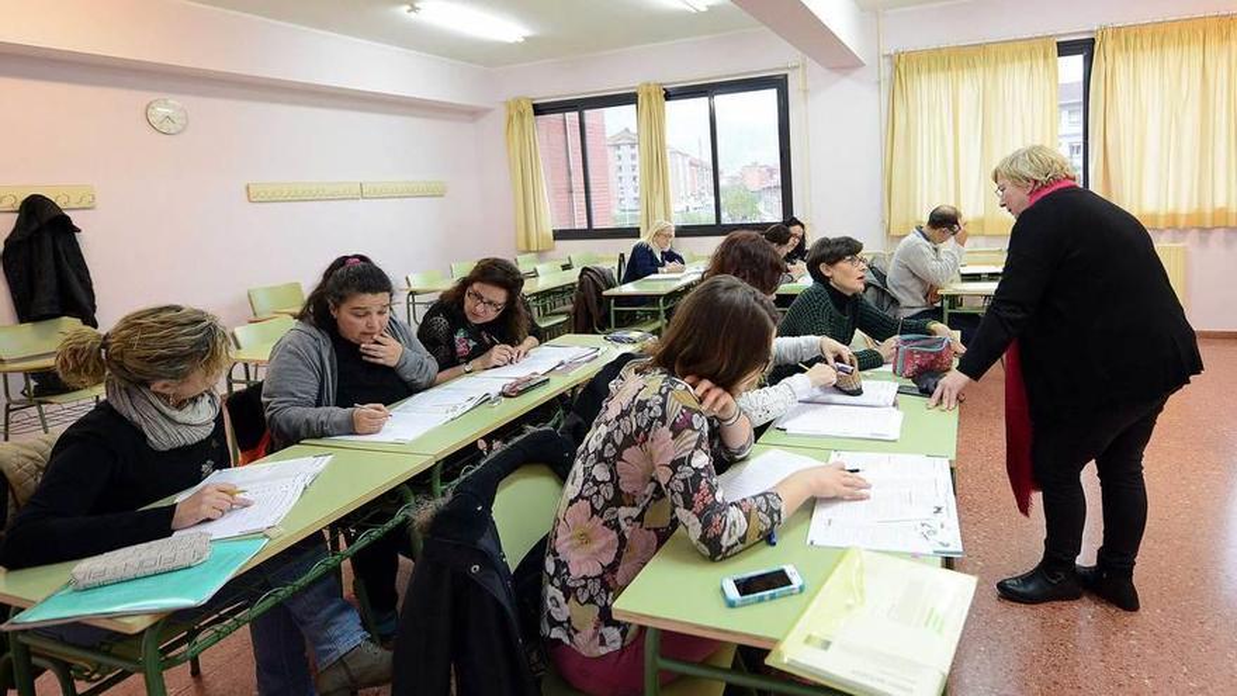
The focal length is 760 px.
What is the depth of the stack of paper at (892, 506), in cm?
140.8
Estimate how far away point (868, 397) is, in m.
2.178
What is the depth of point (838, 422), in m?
1.961
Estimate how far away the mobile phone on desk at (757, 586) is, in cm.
117.9
